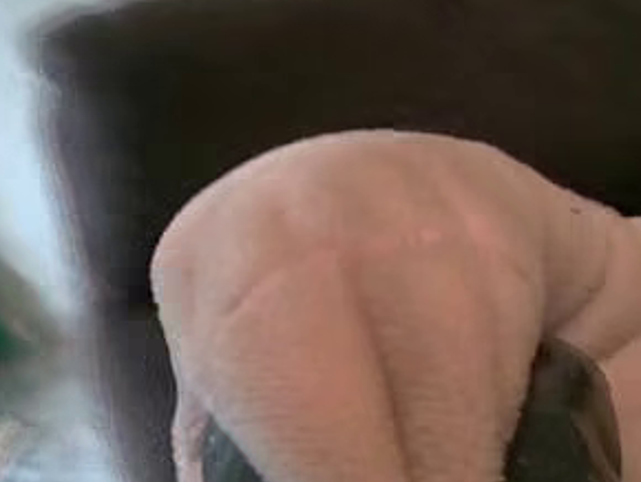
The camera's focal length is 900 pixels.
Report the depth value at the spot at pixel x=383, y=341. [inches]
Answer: Somewhere near 3 inches.
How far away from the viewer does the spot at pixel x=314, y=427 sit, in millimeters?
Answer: It's about 60 millimeters away.
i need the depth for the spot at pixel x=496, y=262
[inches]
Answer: Estimated at 3 inches.
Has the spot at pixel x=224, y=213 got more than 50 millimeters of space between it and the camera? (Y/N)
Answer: Y.
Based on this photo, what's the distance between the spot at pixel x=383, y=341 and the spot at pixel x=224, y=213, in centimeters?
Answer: Close to 2 centimeters.
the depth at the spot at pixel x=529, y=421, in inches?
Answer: Approximately 3 inches.
